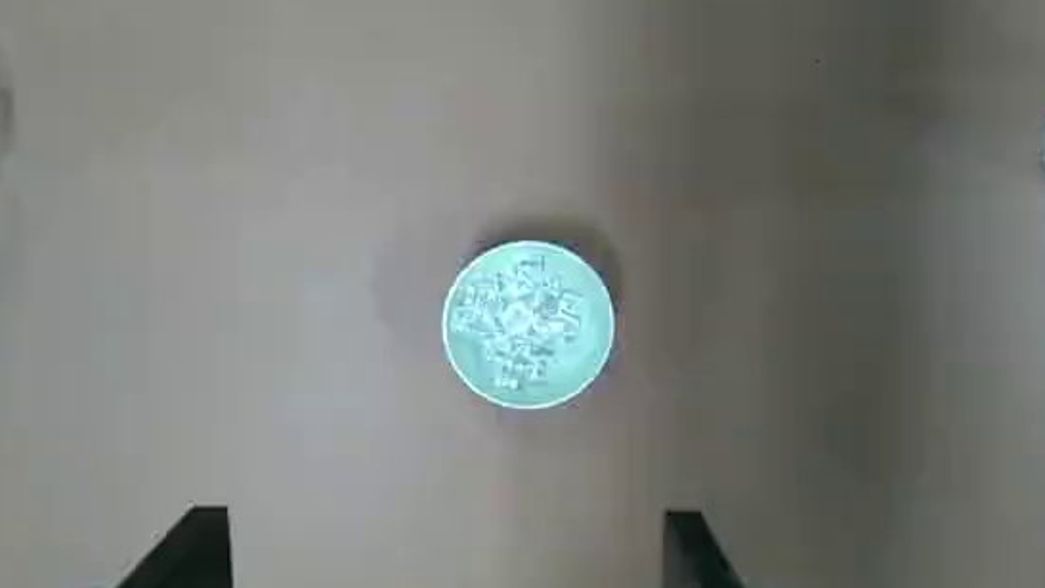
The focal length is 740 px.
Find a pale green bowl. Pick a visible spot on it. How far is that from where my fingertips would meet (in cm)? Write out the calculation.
Where the fingertips would meet: at (451, 522), depth ~ 15.6 cm
Pale green bowl: at (577, 361), depth ~ 61.3 cm
Ahead = object depth - fingertip depth = 61.3 - 15.6 = 45.7 cm
Right of the fingertips ~ 8.0 cm
Down from the fingertips ~ 1.5 cm
Distance = sqrt(ahead**2 + right**2 + down**2) = sqrt(45.7**2 + 8.0**2 + 1.5**2) = 46.4 cm
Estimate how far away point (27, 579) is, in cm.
67.5
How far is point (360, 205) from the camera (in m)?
0.623
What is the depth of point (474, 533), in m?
0.666
